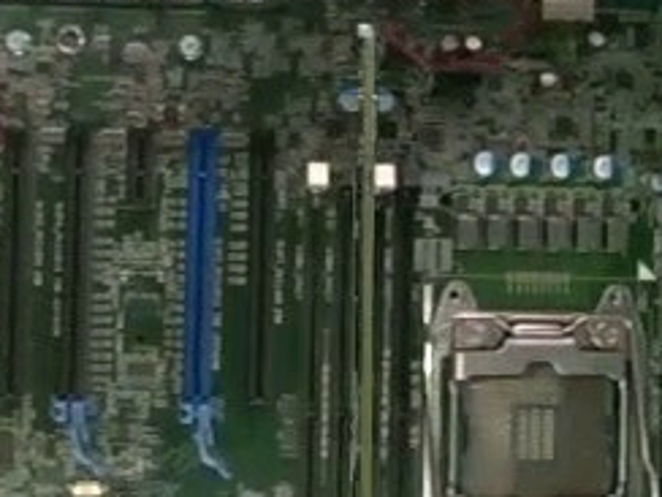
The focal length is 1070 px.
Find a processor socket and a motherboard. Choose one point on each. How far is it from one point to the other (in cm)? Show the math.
Processor socket: at (541, 441), depth ≈ 36.3 cm
Motherboard: at (541, 199), depth ≈ 36.7 cm
Difference across the image ≈ 8.2 cm
Depth difference = 36.7 - 36.3 = 0.4 cm
Distance = √(difference across the image² + depth difference²) = √(8.2² + 0.4²) = 8.2 cm
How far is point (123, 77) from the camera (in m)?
0.363
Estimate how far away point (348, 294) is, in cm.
36.1
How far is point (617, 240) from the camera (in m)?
0.366
